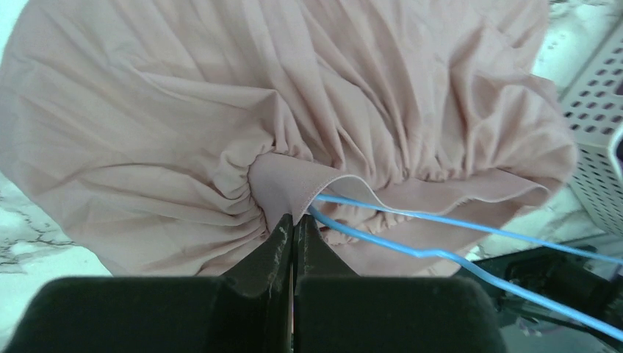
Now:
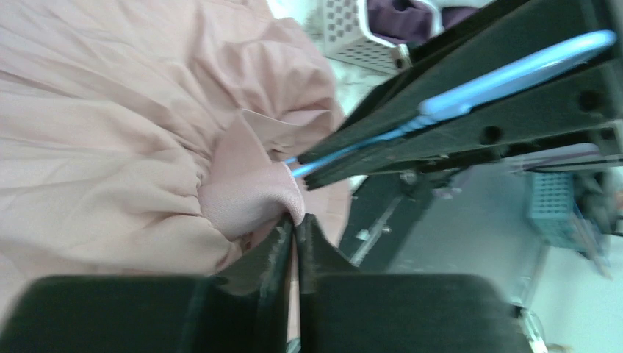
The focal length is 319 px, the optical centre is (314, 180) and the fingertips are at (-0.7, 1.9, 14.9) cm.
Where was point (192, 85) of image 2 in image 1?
[442, 98]
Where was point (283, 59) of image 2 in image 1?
[538, 117]
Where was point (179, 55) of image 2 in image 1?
[446, 61]
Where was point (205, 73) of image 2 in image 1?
[450, 91]
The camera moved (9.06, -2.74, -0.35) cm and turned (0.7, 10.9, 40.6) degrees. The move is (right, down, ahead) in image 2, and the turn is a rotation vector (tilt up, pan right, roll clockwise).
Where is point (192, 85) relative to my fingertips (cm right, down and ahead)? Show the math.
In image 1: (442, 98)
Lens distortion: small
With the camera's turn undone = (442, 98) rotated by (-0.7, -10.9, -40.6) degrees = (302, 64)
Shift in x = 302 - 192 = 110 px
Pixels from centre = 302 - 314 = -12 px
Depth = (focal length · move right - pixels from centre · move ahead) / shift = (319 · 9.06 - (-12) · (-0.35)) / 110 = (2890.14 - 4.2) / 110 = 2885.94 / 110 = 26.2 cm
Right of the camera = (x - centre x) · depth / focal length = (192 - 314) · 26.2 / 319 = -10.0 cm
Down from the camera = (y - centre y) · depth / focal length = (85 - 180) · 26.2 / 319 = -7.8 cm
Offset = (right, down, depth) - fingertips = (-10.0, -7.8, 26.2) - (-0.7, 1.9, 14.9) = (-9.3, -9.7, 11.3) cm
Between the fingers? no
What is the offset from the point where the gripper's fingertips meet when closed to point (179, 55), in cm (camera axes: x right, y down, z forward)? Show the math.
In image 1: (446, 61)
Lens distortion: small
With the camera's turn undone = (446, 61) rotated by (-0.7, -10.9, -40.6) degrees = (282, 34)
Shift in x = 282 - 179 = 103 px
Pixels from centre = 282 - 314 = -32 px
Depth = (focal length · move right - pixels from centre · move ahead) / shift = (319 · 9.06 - (-32) · (-0.35)) / 103 = (2890.14 - 11.2) / 103 = 2878.94 / 103 = 28.0 cm
Right of the camera ≈ -12.0 cm
Down from the camera ≈ -11.0 cm
Offset = (right, down, depth) - fingertips = (-12.0, -11.0, 28.0) - (-0.7, 1.9, 14.9) = (-11.3, -12.9, 13.1) cm
Between the fingers? no
